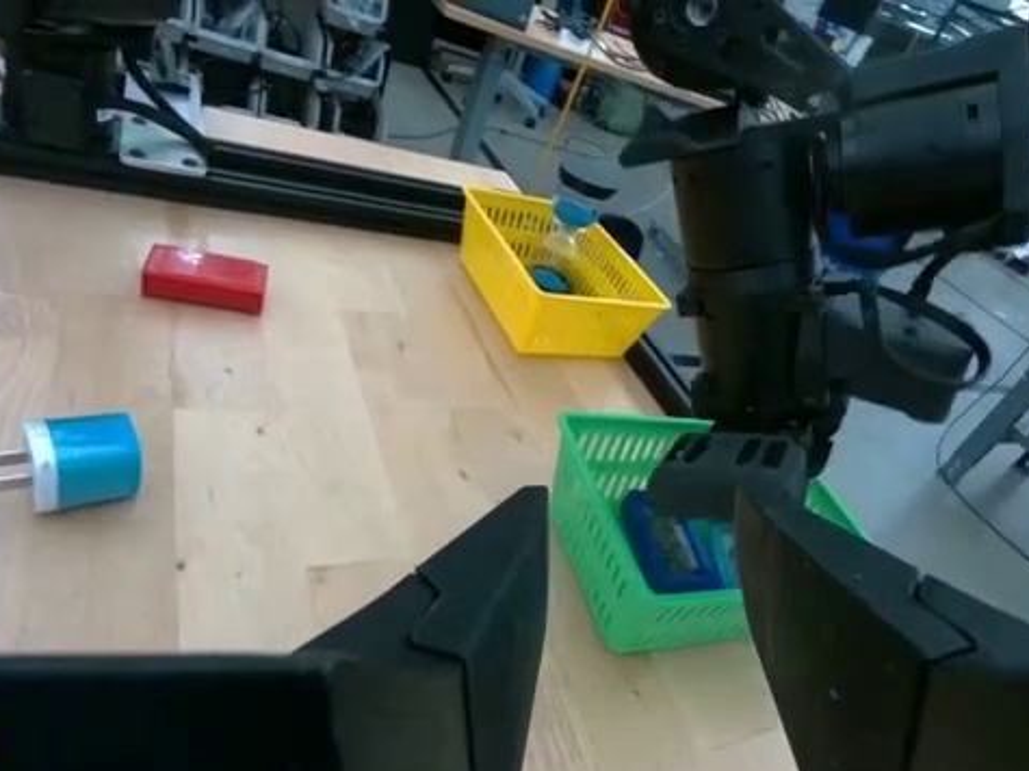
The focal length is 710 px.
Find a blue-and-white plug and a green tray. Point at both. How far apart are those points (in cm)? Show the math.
Blue-and-white plug: pixel (81, 453), depth: about 25.8 cm
Green tray: pixel (616, 445), depth: about 36.7 cm
Offset across the image: about 20.5 cm
Depth offset = 36.7 - 25.8 = 10.9 cm
Distance = sqrt(offset across the image^2 + depth offset^2) = sqrt(20.5^2 + 10.9^2) = 23.2 cm
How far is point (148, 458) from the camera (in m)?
0.301
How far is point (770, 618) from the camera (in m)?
0.091
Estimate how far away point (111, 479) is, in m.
0.266
